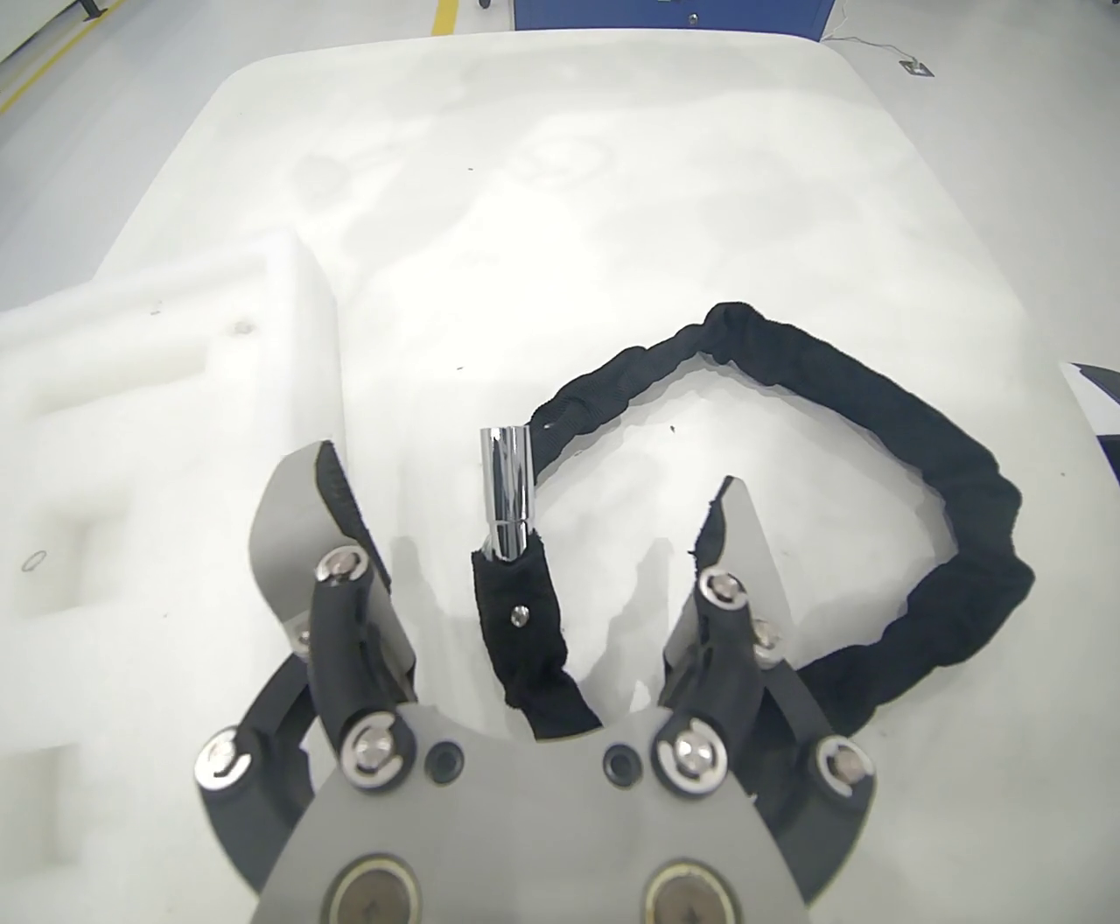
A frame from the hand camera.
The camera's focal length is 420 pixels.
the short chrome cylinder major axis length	41 millimeters
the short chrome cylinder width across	15 millimeters
